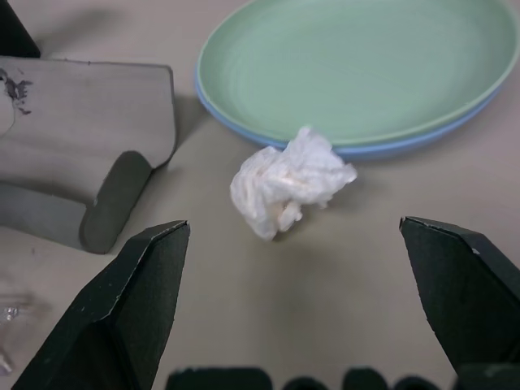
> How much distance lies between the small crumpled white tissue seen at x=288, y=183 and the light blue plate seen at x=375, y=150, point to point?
The light blue plate seen at x=375, y=150 lies at a distance from the small crumpled white tissue seen at x=288, y=183 of about 43mm.
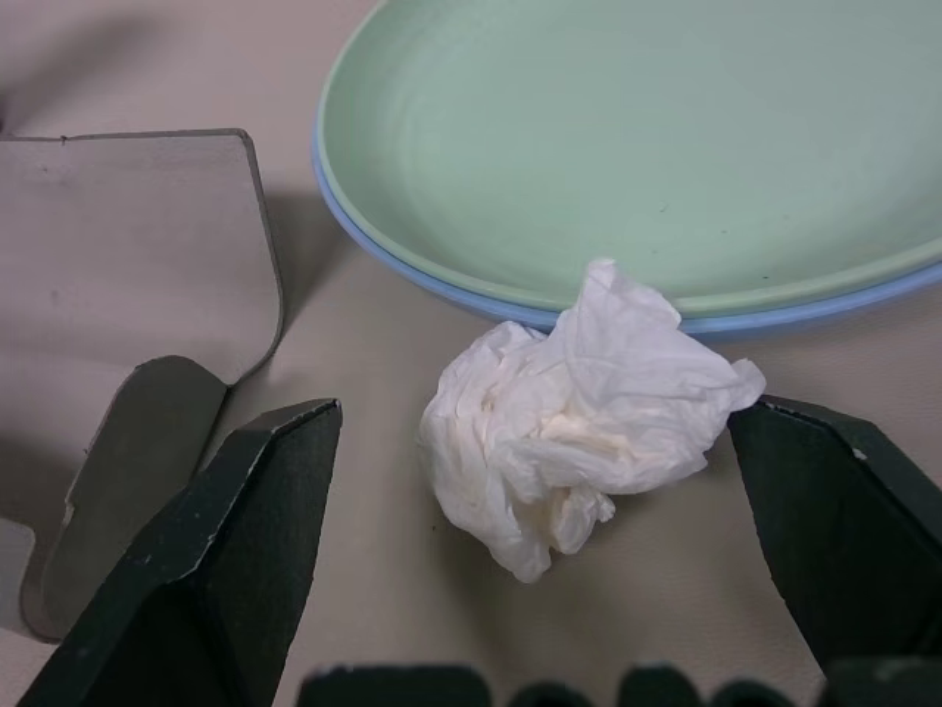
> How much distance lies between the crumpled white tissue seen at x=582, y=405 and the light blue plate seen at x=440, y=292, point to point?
The light blue plate seen at x=440, y=292 lies at a distance from the crumpled white tissue seen at x=582, y=405 of about 39mm.
